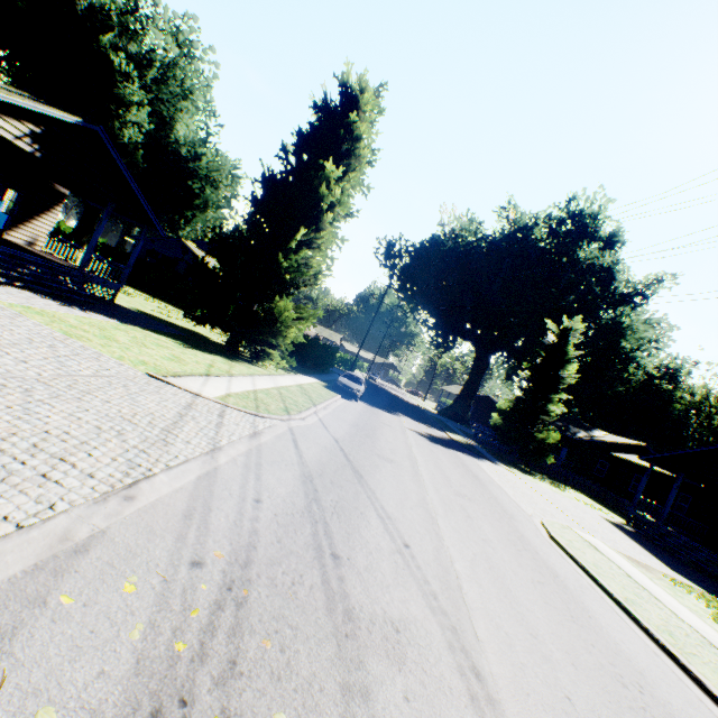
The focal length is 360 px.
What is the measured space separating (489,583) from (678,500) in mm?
31135

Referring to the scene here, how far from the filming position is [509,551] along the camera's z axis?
8305 mm

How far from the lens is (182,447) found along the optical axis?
19.8ft

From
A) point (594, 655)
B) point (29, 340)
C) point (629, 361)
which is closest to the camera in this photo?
point (594, 655)

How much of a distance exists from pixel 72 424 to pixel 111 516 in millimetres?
2137

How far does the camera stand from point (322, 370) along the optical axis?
35156 mm

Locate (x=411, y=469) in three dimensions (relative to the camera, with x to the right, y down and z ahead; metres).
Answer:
(1.73, 3.67, 11.93)

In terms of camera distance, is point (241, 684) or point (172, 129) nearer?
point (241, 684)

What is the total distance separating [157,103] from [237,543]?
3489cm

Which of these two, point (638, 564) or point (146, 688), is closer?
point (146, 688)

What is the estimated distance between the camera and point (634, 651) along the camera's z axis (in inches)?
242

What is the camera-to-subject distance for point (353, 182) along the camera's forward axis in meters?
22.1

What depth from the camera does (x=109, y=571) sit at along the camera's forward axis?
312 cm

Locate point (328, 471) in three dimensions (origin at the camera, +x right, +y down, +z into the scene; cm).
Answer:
(-69, 254, 809)

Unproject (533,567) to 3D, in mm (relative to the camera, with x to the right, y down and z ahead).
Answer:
(3878, 4626, 7980)

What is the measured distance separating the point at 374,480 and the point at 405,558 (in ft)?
10.6

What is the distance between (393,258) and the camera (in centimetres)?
5841

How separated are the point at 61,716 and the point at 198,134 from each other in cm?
3891

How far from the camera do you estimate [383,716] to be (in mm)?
2934

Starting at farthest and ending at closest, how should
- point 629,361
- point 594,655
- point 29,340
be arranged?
point 629,361 > point 29,340 > point 594,655

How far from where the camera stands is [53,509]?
3482 millimetres

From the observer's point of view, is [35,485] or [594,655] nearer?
[35,485]

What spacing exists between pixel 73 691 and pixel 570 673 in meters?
5.52
